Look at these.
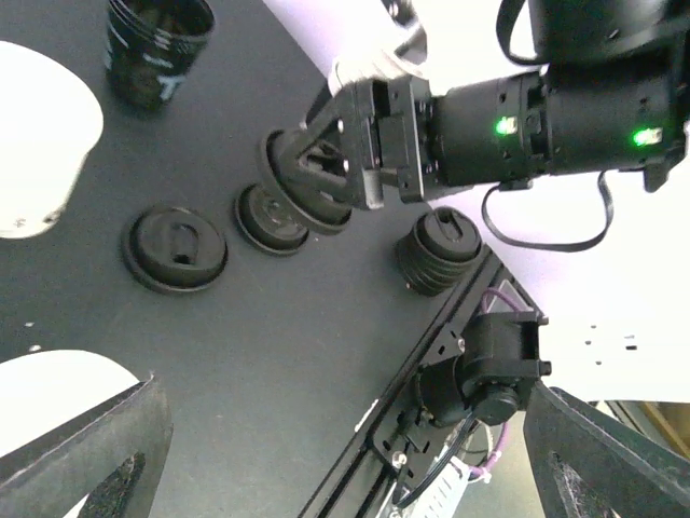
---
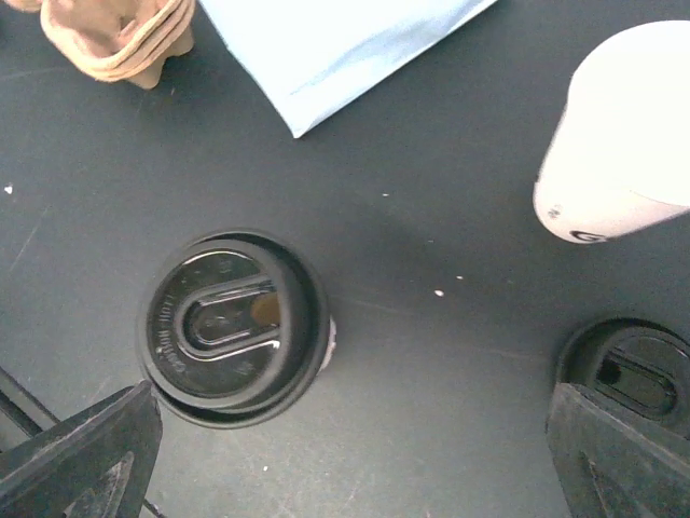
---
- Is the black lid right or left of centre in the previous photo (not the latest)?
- left
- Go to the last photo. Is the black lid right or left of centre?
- left
